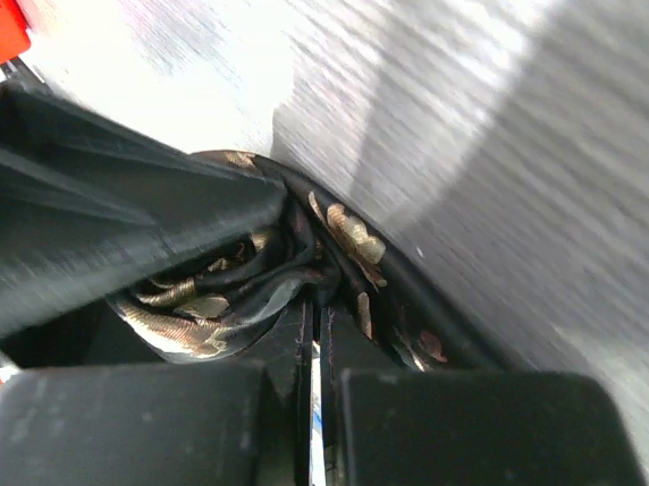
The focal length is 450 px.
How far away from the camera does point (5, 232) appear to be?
102mm

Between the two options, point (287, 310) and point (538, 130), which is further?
point (287, 310)

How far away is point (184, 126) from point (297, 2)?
0.359 ft

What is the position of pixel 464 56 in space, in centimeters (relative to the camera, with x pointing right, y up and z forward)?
(2.1, 2.9, 6.7)

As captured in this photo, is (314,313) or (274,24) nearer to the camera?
(274,24)

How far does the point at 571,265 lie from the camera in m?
0.075

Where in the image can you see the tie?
(209, 305)

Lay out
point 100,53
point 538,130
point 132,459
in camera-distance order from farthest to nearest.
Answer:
point 100,53, point 538,130, point 132,459

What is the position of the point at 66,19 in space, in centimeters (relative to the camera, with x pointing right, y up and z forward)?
(-13.1, 11.3, 22.5)

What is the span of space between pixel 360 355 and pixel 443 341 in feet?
0.103

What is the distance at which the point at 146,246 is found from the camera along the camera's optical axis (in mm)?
107

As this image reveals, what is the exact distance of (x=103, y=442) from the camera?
3.1cm

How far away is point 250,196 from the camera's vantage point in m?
0.120

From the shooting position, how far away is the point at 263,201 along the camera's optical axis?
12.1 centimetres

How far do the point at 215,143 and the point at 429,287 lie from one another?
0.102m

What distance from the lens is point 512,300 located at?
0.093 m

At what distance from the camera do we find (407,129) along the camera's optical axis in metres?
0.086

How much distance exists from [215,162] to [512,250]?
0.084m
